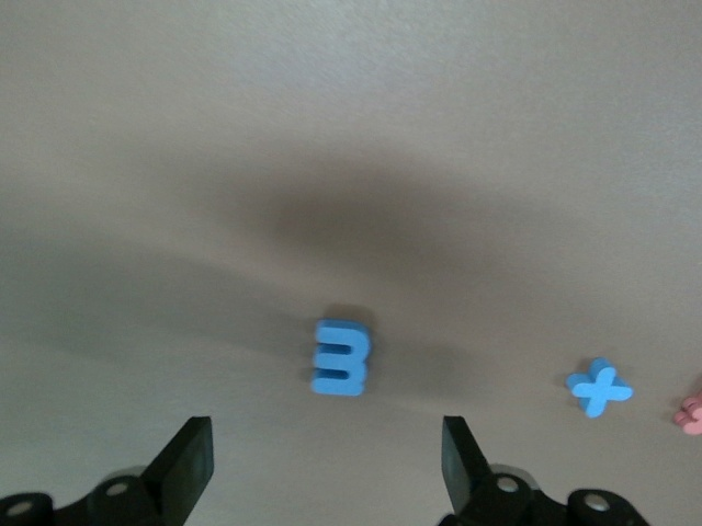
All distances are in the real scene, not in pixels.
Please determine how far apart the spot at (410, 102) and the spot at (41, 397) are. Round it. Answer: They're about 22 cm apart.
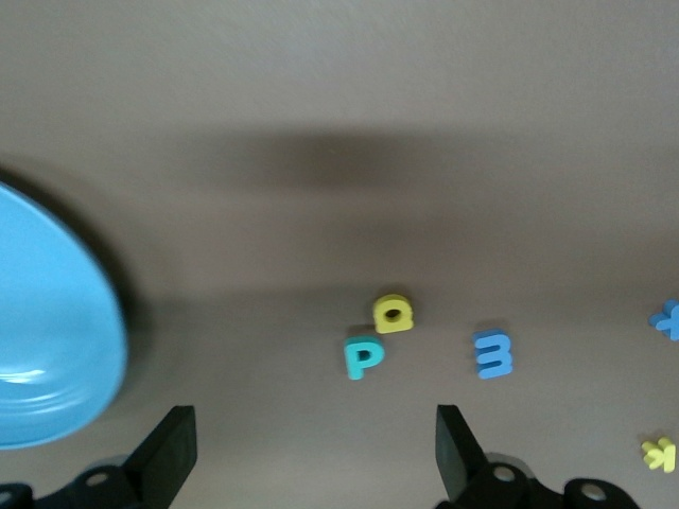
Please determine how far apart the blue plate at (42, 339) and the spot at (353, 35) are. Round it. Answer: They're about 26 cm apart.
